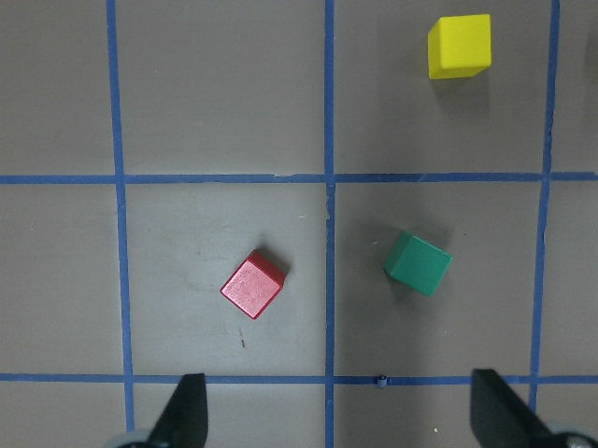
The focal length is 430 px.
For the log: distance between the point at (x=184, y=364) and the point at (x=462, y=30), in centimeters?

47.3 centimeters

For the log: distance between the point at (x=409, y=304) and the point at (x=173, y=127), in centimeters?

33.7 centimeters

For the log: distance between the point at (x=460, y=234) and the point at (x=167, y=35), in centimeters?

39.4 centimeters

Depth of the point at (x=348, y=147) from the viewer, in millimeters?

485 millimeters

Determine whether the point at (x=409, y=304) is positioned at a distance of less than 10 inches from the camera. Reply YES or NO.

NO

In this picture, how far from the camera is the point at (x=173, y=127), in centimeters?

48.6 centimeters

